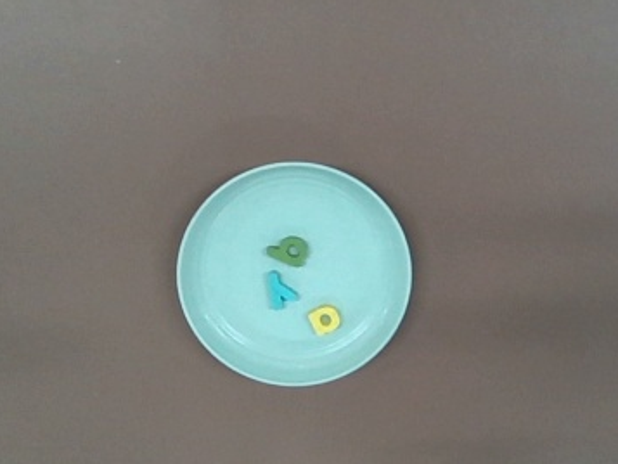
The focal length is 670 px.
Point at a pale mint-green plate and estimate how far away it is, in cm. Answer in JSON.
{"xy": [246, 319], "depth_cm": 59.8}
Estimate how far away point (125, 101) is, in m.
0.55
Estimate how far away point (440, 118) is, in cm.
56.1
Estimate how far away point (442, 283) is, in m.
0.60
